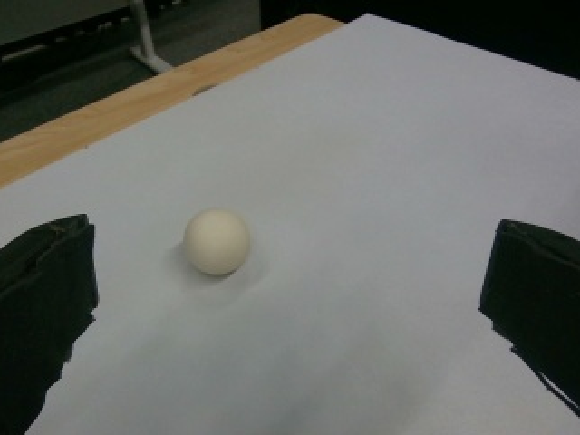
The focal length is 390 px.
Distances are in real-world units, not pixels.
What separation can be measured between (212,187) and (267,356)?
0.445 ft

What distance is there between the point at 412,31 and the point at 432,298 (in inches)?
14.66

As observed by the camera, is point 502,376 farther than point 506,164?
No

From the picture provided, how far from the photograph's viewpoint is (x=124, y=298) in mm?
224

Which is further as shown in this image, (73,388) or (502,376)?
(502,376)

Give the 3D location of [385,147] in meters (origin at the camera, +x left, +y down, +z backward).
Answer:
(-0.077, -0.057, -0.333)

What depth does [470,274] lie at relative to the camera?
25.1cm

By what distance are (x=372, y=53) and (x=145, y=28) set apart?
4.762 feet

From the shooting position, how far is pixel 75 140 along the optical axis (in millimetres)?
358

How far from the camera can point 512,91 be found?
0.399m

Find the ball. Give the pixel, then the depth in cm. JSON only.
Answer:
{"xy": [218, 241], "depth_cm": 21.7}

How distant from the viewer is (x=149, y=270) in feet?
0.782

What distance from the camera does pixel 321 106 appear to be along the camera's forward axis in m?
0.372

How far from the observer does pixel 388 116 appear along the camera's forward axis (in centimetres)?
36.3

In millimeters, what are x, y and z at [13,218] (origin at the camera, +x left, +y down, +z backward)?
(198, 1, -261)

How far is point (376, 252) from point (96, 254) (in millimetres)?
181

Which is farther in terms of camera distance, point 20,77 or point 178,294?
point 20,77

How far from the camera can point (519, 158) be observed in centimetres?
32.9
